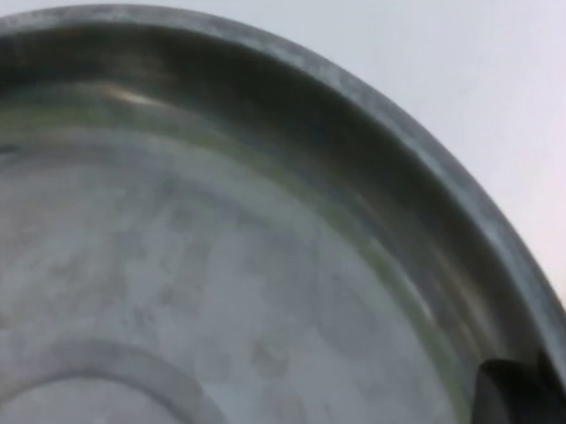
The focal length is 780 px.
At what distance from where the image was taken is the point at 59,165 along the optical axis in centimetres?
19.1

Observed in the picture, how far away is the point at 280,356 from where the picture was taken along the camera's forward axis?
0.571 feet

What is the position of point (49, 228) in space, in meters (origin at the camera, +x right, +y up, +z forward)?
(-0.057, -0.004, 0.188)

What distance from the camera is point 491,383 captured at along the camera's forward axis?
10.9 centimetres

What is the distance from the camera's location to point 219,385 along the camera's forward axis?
178mm

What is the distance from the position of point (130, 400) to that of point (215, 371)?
0.88 inches

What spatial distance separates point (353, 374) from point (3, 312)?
0.087 metres

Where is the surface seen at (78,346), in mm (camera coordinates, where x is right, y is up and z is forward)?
(-50, -33, 186)

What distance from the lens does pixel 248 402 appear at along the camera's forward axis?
175 mm

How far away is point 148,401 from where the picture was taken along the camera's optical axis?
182 millimetres

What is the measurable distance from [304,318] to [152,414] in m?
0.043

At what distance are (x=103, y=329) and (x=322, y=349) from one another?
0.054 metres

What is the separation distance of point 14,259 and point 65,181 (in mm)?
23

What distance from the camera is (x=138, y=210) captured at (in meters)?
0.188

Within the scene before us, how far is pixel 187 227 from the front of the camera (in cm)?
18.6

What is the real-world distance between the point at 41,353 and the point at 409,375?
8.8 centimetres

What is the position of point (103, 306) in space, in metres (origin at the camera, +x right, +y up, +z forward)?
(-0.043, -0.023, 0.186)

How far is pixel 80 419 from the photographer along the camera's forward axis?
18.2 centimetres
